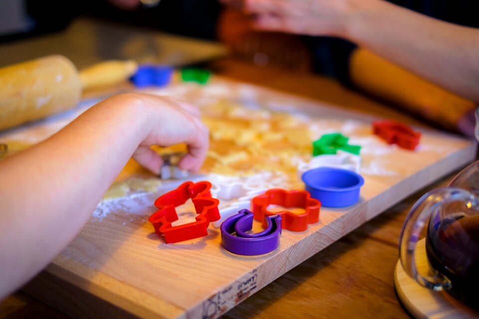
The camera is separated from the blue round cookie cutter at (x=333, y=186) by 82.8 centimeters.
Judging by eye, the purple spiral cookie cutter at (x=248, y=239) is 70.0 centimeters from the camera.
Straight-line distance, the blue round cookie cutter at (x=333, y=186) to the green cookie cutter at (x=334, y=145): 10.7 centimeters.
From where the picture was taken, point (x=133, y=191) is about 82.5 centimeters away.
From where the picture was taken, the red cookie cutter at (x=179, y=199) is about 79.3 centimeters away.
The distance from the camera to the green cookie cutter at (x=334, y=145) is 92.4 centimeters.
Between point (x=470, y=235) and point (x=398, y=180), the one more in the foreground is point (x=470, y=235).
